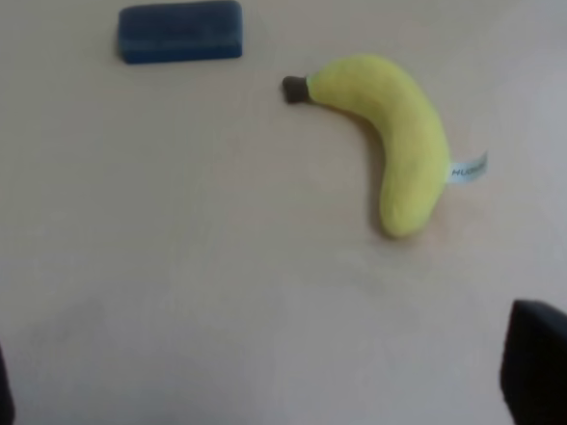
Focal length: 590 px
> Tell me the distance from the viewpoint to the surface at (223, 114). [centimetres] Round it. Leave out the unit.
51
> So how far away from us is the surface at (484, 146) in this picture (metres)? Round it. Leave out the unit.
0.49
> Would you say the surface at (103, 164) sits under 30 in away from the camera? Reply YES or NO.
YES.
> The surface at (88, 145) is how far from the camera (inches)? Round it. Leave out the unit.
19
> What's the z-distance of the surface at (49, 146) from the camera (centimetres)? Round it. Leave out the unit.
50
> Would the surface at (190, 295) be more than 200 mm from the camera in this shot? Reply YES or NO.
YES.
